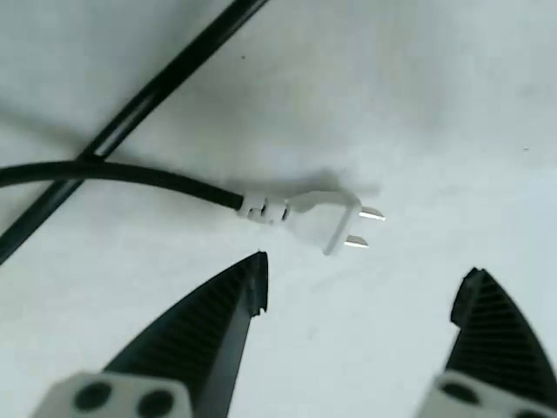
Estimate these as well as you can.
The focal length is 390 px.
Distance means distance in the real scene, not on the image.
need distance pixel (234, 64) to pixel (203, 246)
about 6.3cm

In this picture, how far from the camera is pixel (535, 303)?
about 35.2cm

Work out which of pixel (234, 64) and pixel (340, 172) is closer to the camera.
pixel (234, 64)

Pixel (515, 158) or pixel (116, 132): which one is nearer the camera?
pixel (116, 132)

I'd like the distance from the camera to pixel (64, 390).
about 7.1cm

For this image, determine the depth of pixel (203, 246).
about 14.0cm

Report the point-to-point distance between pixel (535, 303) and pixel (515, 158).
about 21.9cm

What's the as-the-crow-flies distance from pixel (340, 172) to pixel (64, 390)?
about 11.0cm

